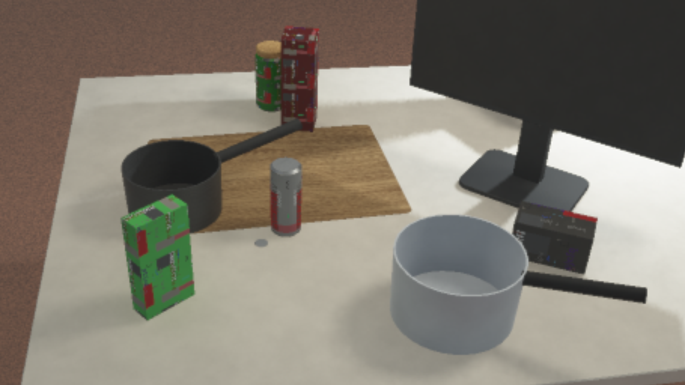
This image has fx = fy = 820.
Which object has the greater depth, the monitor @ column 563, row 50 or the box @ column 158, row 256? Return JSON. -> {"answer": "monitor"}
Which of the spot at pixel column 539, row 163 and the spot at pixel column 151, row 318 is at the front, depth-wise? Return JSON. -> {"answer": "spot at pixel column 151, row 318"}
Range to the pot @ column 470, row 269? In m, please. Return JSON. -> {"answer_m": 1.33}
